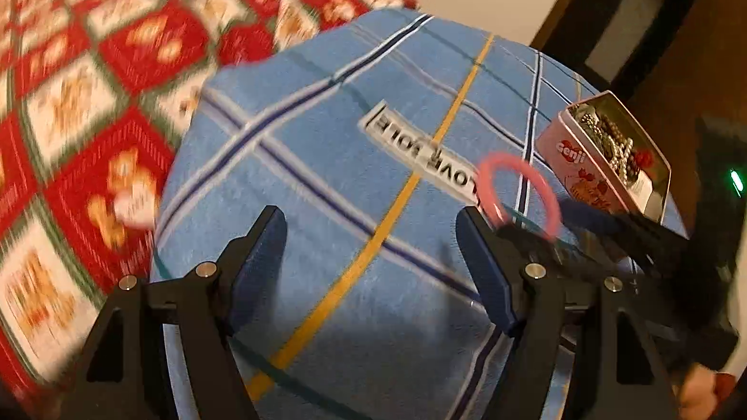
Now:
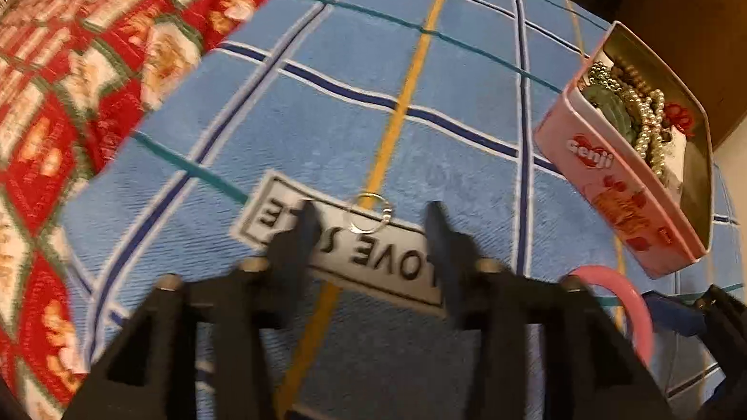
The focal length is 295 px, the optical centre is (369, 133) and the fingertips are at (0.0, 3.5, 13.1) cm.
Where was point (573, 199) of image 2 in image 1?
[557, 185]
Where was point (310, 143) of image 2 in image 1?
[406, 98]
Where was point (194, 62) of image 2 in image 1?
[314, 30]
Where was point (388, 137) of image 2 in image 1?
[450, 112]
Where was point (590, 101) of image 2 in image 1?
[577, 121]
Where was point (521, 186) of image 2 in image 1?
[524, 164]
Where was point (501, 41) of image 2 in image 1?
[523, 84]
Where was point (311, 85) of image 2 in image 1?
[408, 68]
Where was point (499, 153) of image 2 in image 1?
[513, 143]
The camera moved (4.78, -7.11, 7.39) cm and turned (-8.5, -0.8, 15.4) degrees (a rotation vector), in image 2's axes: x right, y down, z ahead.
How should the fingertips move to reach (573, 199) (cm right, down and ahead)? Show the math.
Same point in image 1: (557, 185)
Lens distortion: too large to triangulate
Estimated depth ~ 14.1 cm
Right of the camera ~ 12.1 cm
Down from the camera ~ 3.9 cm
Offset = (right, down, depth) - fingertips = (12.1, 3.9, 14.1) - (0.0, 3.5, 13.1) = (12.1, 0.4, 1.0) cm
Between the fingers? no
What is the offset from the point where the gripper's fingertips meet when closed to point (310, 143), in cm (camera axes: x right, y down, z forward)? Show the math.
Same point in image 1: (406, 98)
Lens distortion: small
Corrected for the turn = (406, 98) rotated by (8.5, 0.8, -15.4) degrees = (394, 43)
Shift in y = 43 - 143 = -100 px
Pixels from centre = 43 - 133 = -90 px
Depth = (focal length * move down - pixels from centre * move ahead) / shift = (295 * (-7.11) - (-90) * 7.39) / (-100) = (-2097.45 - (-665.1)) / (-100) = -1432.35 / (-100) = 14.3 cm
Right of the camera = (x - centre x) * depth / focal length = (310 - 369) * 14.3 / 295 = -2.9 cm
Down from the camera = (y - centre y) * depth / focal length = (143 - 133) * 14.3 / 295 = 0.5 cm
Offset = (right, down, depth) - fingertips = (-2.9, 0.5, 14.3) - (0.0, 3.5, 13.1) = (-2.9, -3.0, 1.2) cm
Between the fingers? no
